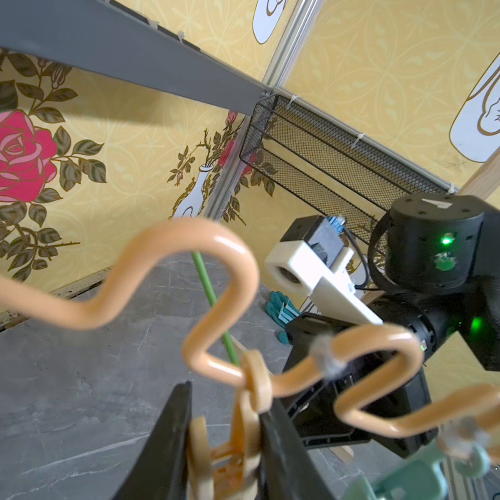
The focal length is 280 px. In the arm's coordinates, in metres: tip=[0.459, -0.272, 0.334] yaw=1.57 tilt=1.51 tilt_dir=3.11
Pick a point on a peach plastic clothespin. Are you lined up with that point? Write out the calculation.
Peach plastic clothespin: pixel (239, 441)
Where the gripper would land if lowered straight down: below the picture
Gap right in the picture ~ 0.001 m
Gap up in the picture ~ -0.017 m, ignoring height (the point only appears above the landing spot because of the viewpoint)
Picture right, in the arm's axes = (cos(yaw), sin(yaw)) = (cos(1.57), sin(1.57)) = (0.001, 1.000)
Picture up, in the arm's axes = (-sin(yaw), cos(yaw)) = (-1.000, 0.001)
Move = gap right * picture right + gap up * picture up = 0.001 * (0.001, 1.000) + (-0.017) * (-1.000, 0.001) = (0.017, 0.001) m
Goal = tip + move = (0.459, -0.272) + (0.017, 0.001) = (0.476, -0.271) m
Length of the move = sqrt(0.017**2 + 0.001**2) = 0.017 m
Lined up (within 0.02 m)? 0.017 < 0.02, so yes
